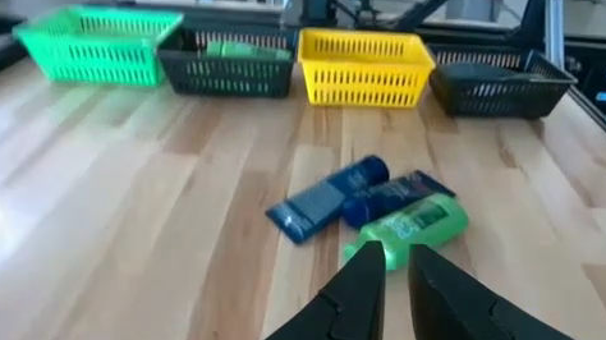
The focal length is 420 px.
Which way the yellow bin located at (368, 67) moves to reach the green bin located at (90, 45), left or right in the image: left.
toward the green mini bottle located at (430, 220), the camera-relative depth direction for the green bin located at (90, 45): closer
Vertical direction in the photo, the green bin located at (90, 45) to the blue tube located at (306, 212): down.
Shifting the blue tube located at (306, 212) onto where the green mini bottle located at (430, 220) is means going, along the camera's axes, 93mm to the right, 5mm down and 19mm back.
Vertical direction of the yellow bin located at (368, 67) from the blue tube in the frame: up
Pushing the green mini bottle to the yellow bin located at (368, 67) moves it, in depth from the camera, farther
